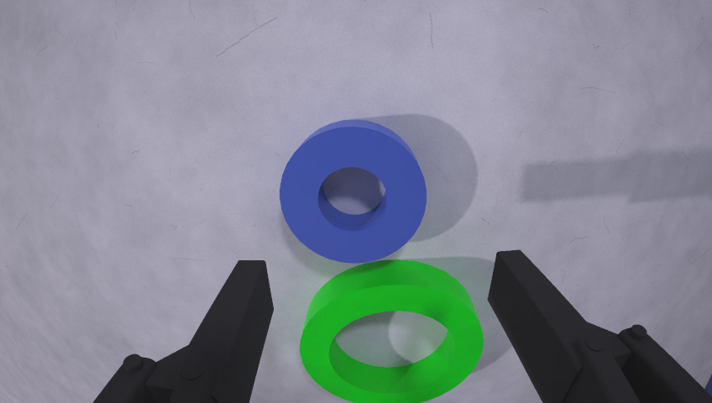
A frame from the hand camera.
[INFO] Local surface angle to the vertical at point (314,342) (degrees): 90
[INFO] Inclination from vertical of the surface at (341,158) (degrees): 90
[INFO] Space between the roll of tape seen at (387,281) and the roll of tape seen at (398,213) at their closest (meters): 0.012
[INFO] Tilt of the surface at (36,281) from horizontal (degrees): 0
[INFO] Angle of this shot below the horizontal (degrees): 67
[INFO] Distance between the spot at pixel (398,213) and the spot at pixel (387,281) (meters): 0.038
